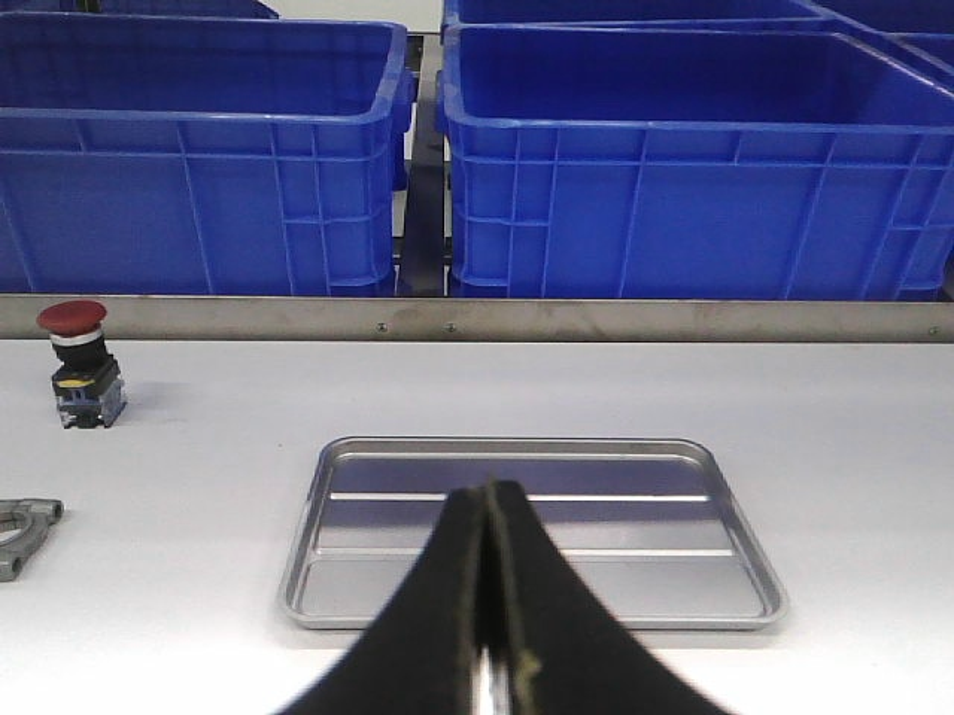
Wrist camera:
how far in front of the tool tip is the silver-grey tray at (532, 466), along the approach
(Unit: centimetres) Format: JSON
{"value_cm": 29.3}
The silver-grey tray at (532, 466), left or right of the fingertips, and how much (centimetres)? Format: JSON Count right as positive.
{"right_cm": 3.1}
